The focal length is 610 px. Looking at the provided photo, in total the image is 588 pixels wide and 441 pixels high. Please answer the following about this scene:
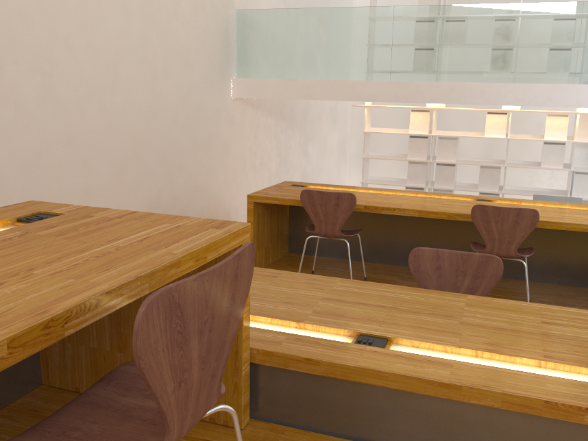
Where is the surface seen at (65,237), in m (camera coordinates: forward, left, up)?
(1.47, 0.55, -0.04)

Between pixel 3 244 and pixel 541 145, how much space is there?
35.9 feet

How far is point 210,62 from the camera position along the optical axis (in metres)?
6.55

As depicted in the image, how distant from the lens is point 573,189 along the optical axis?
7157 mm

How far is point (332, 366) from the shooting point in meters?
1.70

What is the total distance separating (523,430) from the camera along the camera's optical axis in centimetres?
155

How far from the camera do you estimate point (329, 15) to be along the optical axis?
6.62 metres

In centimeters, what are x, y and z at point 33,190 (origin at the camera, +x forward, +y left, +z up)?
(433, 184, 22)

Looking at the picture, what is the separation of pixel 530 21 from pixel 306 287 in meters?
4.80

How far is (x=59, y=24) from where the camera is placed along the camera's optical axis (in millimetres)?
4419

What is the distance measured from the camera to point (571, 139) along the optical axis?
7.24 metres

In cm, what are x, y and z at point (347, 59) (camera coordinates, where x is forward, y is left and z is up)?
(664, -59, 176)

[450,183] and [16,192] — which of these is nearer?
[16,192]

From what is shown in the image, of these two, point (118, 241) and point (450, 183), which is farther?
point (450, 183)

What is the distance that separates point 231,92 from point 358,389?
5.80 meters

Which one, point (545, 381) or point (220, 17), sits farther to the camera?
point (220, 17)

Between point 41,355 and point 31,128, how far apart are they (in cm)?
271

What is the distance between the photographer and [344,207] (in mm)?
3997

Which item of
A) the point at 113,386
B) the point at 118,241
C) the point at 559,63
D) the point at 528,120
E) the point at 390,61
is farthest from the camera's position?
the point at 528,120

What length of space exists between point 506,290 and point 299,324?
273cm

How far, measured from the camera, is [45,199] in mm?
4445

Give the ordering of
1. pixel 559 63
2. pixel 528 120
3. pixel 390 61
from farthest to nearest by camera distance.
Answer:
pixel 528 120, pixel 390 61, pixel 559 63

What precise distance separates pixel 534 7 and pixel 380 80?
1.66 meters
